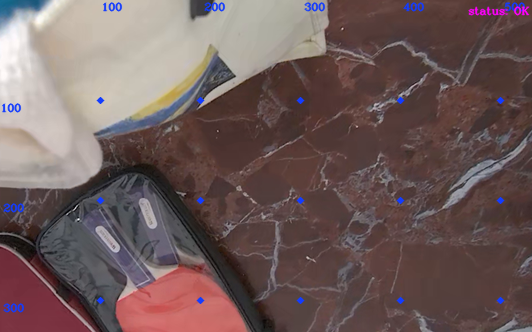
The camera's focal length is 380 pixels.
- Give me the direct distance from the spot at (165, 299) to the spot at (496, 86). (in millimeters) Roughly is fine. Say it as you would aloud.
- Three hundred seventy-six millimetres
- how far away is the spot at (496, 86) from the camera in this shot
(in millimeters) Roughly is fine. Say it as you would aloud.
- Four hundred millimetres
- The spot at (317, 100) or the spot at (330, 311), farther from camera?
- The spot at (330, 311)
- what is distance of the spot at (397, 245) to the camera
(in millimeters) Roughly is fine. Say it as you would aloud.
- Four hundred forty-two millimetres
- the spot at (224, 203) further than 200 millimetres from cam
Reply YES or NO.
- YES
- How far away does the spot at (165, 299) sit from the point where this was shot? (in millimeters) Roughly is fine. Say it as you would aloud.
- Four hundred seventeen millimetres
